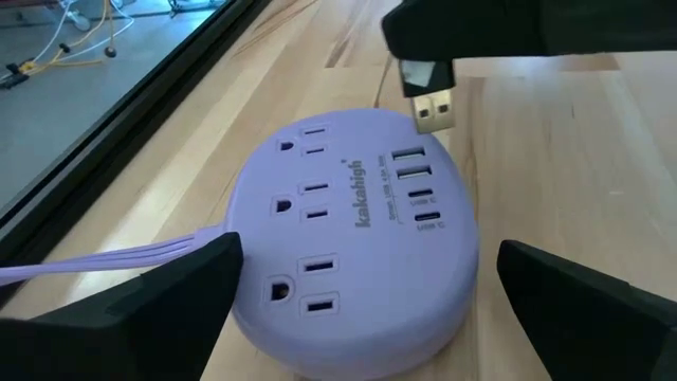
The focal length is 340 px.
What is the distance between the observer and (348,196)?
11.3 cm

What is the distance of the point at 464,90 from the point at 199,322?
19.1cm

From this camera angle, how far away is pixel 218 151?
0.208 meters

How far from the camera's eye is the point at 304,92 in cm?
23.3

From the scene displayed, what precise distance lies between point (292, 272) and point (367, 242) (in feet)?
0.077

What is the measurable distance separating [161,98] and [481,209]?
226 millimetres

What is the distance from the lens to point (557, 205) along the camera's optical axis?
14.4cm

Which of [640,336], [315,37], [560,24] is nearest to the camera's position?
[640,336]

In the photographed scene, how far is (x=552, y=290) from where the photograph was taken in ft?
0.272

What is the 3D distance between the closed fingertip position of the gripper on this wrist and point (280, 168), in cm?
4.7

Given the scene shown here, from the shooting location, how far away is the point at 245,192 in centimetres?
12.3

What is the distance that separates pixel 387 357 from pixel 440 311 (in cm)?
1.8

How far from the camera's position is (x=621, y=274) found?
12.1cm

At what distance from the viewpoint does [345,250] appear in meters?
0.100

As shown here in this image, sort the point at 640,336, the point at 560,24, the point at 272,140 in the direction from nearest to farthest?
the point at 640,336 < the point at 560,24 < the point at 272,140

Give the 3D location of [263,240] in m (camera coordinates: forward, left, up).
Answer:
(0.107, 0.024, -0.014)

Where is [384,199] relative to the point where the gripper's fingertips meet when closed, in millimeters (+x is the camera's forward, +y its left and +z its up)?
(0, -4, 17)

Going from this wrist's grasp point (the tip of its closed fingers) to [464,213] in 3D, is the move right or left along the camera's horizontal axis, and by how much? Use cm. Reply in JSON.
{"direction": "right", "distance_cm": 2.7}

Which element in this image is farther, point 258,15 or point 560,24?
point 258,15

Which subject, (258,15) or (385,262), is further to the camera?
(258,15)

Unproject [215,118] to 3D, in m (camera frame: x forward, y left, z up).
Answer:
(0.232, 0.086, 0.052)

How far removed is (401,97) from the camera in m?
0.212

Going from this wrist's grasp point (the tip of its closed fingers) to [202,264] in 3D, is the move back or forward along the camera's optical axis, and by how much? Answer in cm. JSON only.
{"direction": "back", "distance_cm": 2.8}

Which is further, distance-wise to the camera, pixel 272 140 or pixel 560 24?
pixel 272 140

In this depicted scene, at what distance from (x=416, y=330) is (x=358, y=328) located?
15mm

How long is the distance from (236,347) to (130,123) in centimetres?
17.4

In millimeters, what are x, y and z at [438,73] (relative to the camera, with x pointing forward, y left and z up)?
(104, -29, 37)
